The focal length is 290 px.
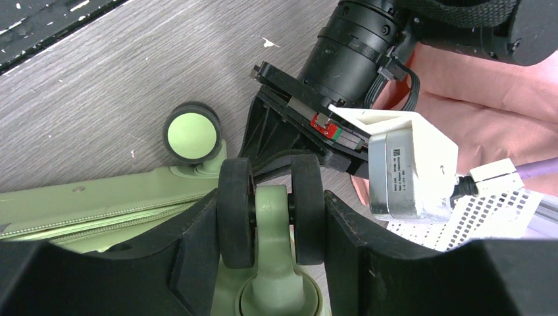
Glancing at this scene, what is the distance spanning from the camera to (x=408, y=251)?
0.226ft

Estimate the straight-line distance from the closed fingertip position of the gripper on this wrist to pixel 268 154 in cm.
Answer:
6.9

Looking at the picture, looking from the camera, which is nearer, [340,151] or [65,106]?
[340,151]

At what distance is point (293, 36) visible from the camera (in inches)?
12.95

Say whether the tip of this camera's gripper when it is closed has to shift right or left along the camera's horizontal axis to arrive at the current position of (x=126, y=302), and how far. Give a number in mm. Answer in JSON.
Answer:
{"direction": "left", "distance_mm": 26}

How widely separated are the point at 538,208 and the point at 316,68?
741 millimetres

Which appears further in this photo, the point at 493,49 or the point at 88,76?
the point at 88,76

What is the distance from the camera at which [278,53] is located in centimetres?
32.9

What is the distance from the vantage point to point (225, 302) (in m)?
0.139

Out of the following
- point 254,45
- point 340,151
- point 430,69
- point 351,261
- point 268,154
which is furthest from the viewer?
point 254,45

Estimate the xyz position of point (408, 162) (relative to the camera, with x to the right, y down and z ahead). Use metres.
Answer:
(0.060, 0.001, 0.128)

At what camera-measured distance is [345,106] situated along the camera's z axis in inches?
7.07

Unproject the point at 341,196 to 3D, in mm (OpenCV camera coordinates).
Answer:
(103, 55, 446)

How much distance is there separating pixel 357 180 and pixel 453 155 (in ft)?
0.982

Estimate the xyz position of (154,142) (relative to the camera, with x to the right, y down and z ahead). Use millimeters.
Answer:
(-130, -20, 305)

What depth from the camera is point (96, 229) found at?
0.195 m

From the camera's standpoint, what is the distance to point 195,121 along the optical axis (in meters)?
0.266

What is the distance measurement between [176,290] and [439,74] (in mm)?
269

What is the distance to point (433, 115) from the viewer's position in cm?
25.1

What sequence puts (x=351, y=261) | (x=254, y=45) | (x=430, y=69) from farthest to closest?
1. (x=254, y=45)
2. (x=430, y=69)
3. (x=351, y=261)

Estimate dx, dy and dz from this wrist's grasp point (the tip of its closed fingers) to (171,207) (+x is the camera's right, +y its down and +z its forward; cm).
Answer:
(-7.9, 1.8, 7.5)

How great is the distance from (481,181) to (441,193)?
0.032m

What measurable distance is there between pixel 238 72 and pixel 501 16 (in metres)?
0.245

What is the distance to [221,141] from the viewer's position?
0.286m

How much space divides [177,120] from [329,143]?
157 millimetres

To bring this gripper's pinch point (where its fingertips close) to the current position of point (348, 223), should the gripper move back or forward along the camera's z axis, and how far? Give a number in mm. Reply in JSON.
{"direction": "back", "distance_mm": 53}
